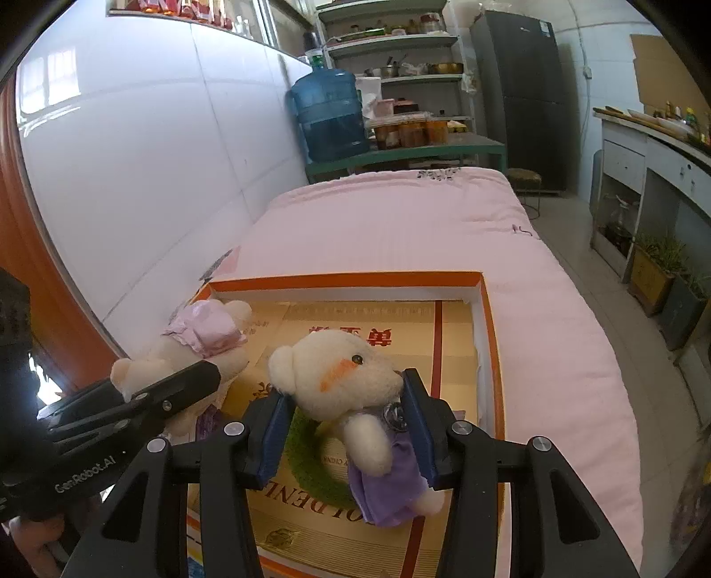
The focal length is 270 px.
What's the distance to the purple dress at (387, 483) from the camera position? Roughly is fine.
9 cm
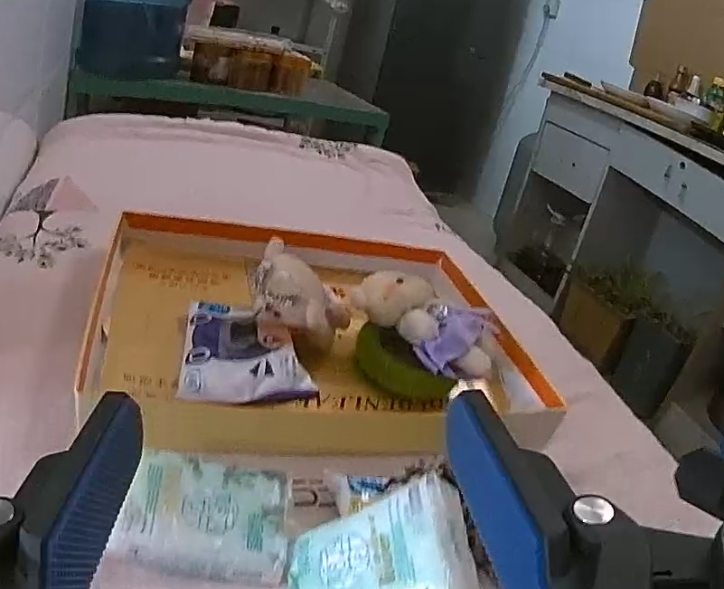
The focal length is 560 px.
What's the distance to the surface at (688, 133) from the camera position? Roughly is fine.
118 cm
